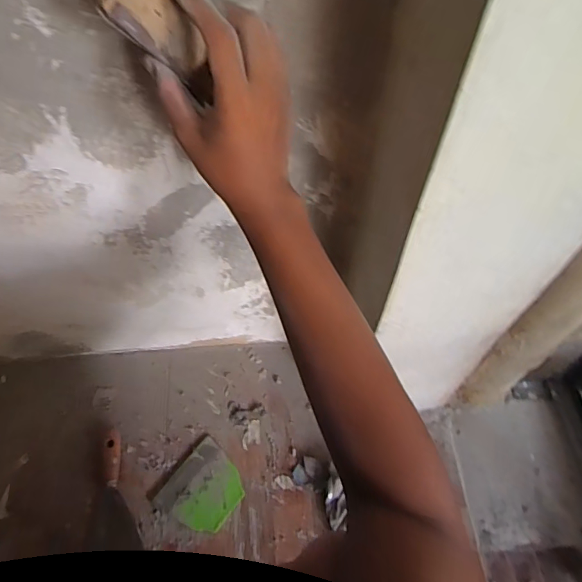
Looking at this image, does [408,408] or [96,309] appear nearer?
[408,408]

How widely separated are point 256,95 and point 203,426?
2.002 ft

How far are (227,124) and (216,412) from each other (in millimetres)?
592

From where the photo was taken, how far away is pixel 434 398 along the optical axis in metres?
0.754

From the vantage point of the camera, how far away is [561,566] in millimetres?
706

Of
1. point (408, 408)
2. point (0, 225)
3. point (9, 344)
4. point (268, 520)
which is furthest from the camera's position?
point (9, 344)

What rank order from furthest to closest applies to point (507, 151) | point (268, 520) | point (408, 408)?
point (268, 520) > point (408, 408) > point (507, 151)

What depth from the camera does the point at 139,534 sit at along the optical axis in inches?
27.27

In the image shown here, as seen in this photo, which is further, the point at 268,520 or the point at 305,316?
the point at 268,520

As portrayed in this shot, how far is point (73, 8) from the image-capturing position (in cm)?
34.4

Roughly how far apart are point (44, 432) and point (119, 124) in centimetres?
57.3

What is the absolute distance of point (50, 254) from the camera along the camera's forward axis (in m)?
0.589

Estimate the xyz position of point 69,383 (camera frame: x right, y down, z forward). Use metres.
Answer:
(-0.389, 0.162, 0.816)

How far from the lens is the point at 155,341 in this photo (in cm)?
81.6

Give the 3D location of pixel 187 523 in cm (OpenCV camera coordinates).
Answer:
(-15.7, 35.2, 70.3)

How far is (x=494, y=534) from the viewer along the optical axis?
2.377ft

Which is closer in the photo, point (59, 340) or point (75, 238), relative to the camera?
point (75, 238)

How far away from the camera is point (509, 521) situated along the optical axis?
0.739 metres

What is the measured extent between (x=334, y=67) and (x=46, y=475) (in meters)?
0.729

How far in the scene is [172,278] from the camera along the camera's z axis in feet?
2.140

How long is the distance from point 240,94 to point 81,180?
26.7 cm

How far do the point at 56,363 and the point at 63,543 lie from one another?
11.58 inches

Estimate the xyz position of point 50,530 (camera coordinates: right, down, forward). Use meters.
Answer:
(-0.362, 0.361, 0.697)
